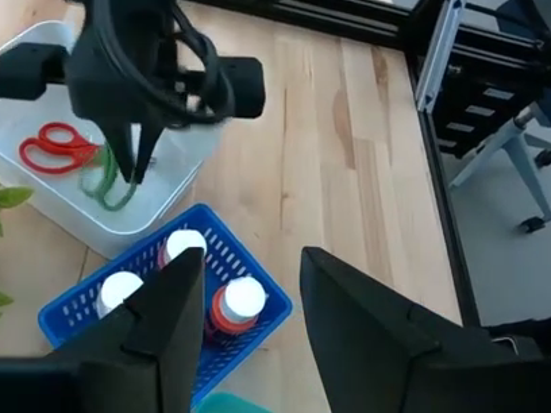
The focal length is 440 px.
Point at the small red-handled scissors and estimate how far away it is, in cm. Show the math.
Pixel: (79, 149)
Opposite edges: (20, 158), (85, 140)
Size in the image = √((85 - 20)² + (158 - 140)²) = 67 px
Actual size ≈ 5.9 cm
Distance = focal length · actual size / size in the image = 440 · 5.9 / 67 = 38.7 cm
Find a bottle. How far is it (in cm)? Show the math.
Pixel: (237, 305)
Opposite edges: (213, 299), (256, 320)
Size in the image = √((256 - 213)² + (320 - 299)²) = 48 px
Actual size ≈ 3.3 cm
Distance = focal length · actual size / size in the image = 440 · 3.3 / 48 = 30.2 cm
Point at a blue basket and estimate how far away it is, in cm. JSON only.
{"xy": [66, 316], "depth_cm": 30.4}
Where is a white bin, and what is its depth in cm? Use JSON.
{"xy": [6, 120], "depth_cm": 39.9}
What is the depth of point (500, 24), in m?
0.67
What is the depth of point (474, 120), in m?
0.71
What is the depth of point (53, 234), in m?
0.38
